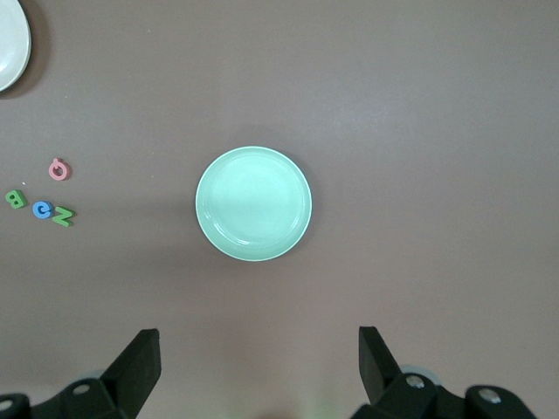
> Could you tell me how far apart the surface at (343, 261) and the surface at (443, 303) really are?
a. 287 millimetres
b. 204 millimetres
b
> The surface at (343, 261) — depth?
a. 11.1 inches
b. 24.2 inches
b
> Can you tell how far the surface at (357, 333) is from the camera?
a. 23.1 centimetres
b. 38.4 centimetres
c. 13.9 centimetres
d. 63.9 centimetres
d
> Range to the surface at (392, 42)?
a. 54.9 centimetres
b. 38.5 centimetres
a
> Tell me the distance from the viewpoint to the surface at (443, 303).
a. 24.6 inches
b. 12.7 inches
a
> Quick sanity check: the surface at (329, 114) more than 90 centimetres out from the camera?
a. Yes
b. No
b
